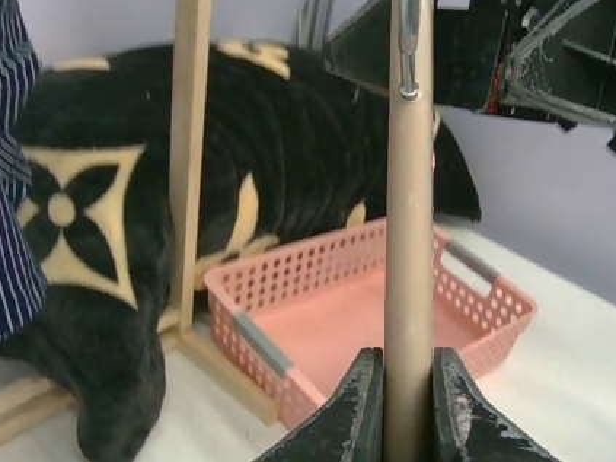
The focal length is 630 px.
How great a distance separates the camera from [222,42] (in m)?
0.74

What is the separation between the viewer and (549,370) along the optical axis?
69.0 cm

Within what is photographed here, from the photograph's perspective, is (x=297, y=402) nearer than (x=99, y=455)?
No

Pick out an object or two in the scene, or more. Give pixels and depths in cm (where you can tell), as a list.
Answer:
- pink basket (358, 308): 72.8 cm
- wooden hanger (408, 204)
- black flower-patterned blanket (149, 187): 53.2 cm

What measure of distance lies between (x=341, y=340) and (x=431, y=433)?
1.954ft

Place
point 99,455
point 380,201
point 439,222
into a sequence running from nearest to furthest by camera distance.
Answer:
point 99,455
point 380,201
point 439,222

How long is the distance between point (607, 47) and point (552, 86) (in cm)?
4.4

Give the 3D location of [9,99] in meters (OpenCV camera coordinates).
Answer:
(-0.158, -0.070, 0.378)

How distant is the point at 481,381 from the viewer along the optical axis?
2.161ft

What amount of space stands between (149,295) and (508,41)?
332 mm

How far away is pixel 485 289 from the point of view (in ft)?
2.54

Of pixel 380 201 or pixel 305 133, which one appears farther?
pixel 380 201

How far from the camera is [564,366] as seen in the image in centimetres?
70.0

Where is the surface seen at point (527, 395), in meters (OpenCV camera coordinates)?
(0.240, 0.180, 0.650)

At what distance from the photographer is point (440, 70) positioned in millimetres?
320

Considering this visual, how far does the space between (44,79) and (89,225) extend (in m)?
0.19

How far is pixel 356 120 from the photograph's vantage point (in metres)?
0.76

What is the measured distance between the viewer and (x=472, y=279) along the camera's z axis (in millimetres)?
796
